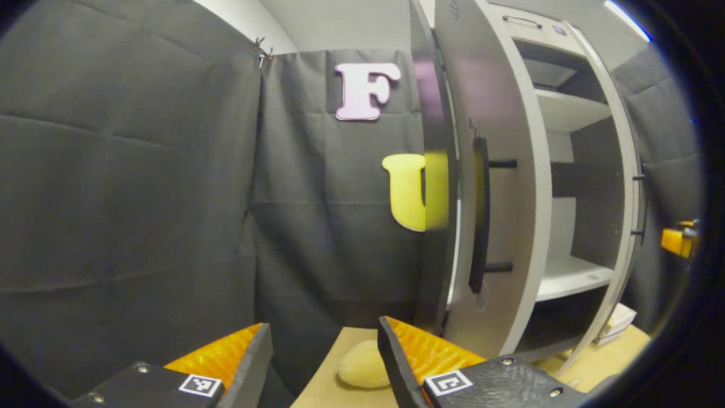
Q1. How far back from the point at (346, 363) is the point at (204, 169) along the optical axis?
A) 71 millimeters
B) 272 millimeters
C) 139 millimeters
A1. C) 139 millimeters

Q2. What depth does the camera see the point at (320, 7) at?
A) 858 millimeters
B) 1791 millimeters
A2. B) 1791 millimeters

Q3. Depth of the point at (106, 154) from the viewer?
A) 127 millimeters
B) 570 millimeters
C) 210 millimeters
D) 346 millimeters
A3. D) 346 millimeters

Q4. Along the viewing direction, how far away is the point at (345, 249)?
A) 912 millimeters
B) 1762 millimeters
A4. A) 912 millimeters

Q5. What depth does the camera see the point at (299, 30) at?
A) 2181 millimeters
B) 1094 millimeters
C) 4349 millimeters
A5. A) 2181 millimeters

